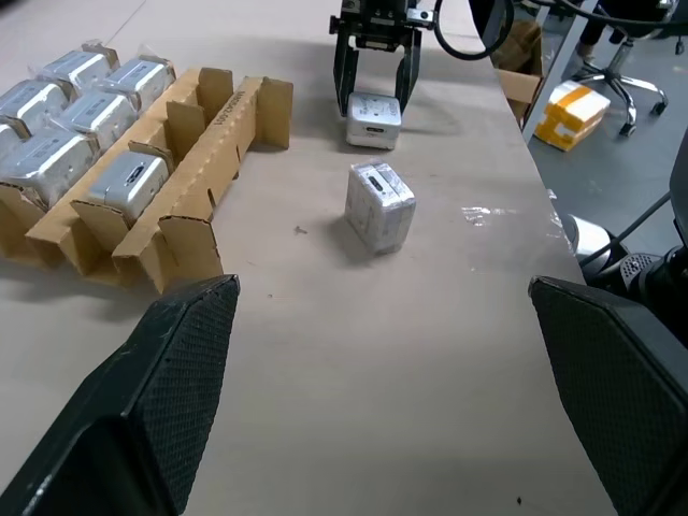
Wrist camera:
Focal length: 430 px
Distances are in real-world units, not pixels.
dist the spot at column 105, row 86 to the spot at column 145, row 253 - 137 mm.
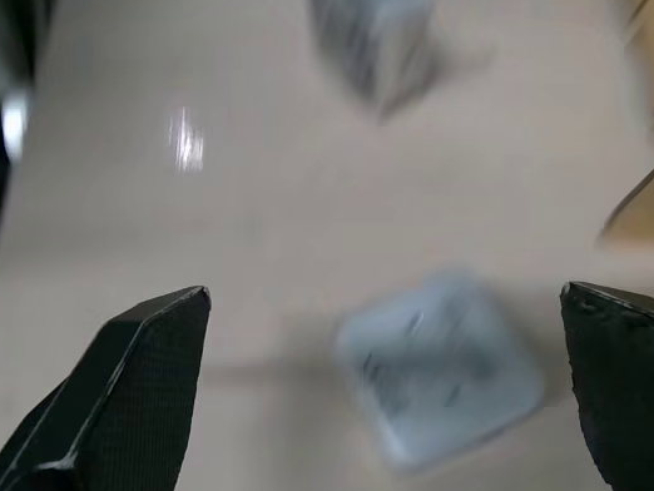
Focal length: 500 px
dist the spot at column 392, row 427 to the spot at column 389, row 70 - 112 mm.
